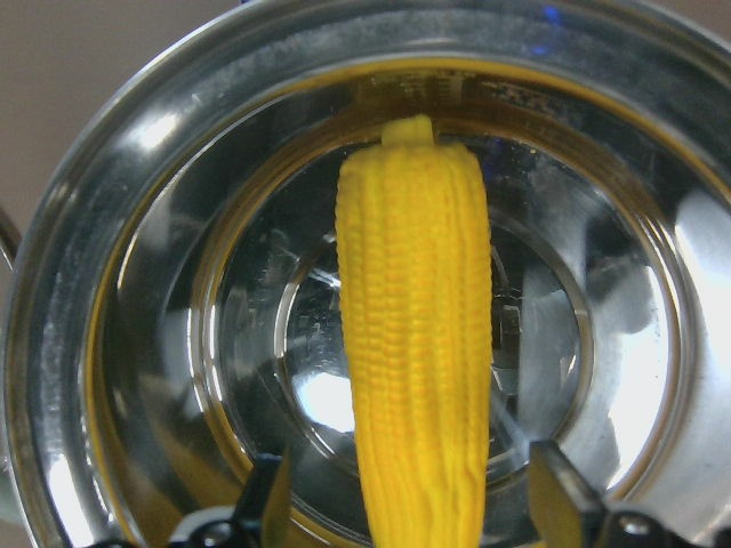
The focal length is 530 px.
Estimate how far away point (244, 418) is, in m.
0.241
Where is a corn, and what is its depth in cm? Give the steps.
Pixel: (412, 228)
Opposite edges: (344, 336), (490, 329)
Size in pixels = sqrt((490 - 344)^2 + (336 - 329)^2) = 146 px
Real size: about 4.9 cm
Depth = focal length * real size / size in pixels = 530 * 4.9 / 146 = 17.8 cm
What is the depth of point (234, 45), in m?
0.128
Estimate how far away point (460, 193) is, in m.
0.164
